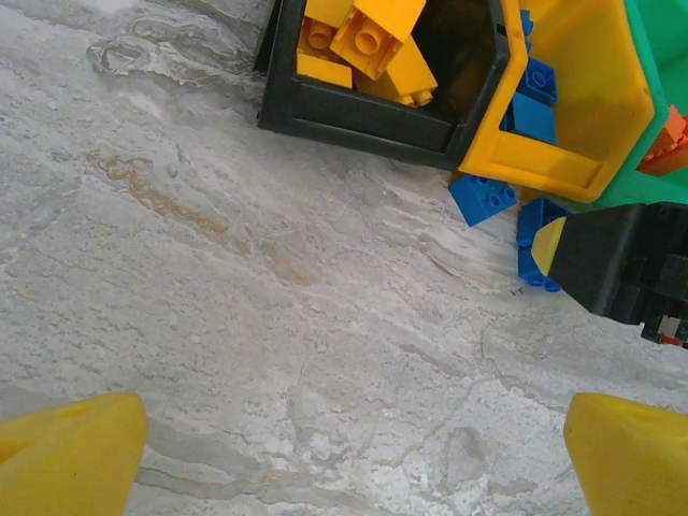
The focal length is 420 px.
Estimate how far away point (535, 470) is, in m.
0.25
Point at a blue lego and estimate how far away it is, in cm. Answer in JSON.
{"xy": [481, 198], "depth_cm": 26.7}
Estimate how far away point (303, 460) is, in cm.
19.7
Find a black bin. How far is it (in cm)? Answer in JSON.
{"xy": [459, 34], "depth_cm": 24.8}
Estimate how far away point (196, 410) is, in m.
0.18
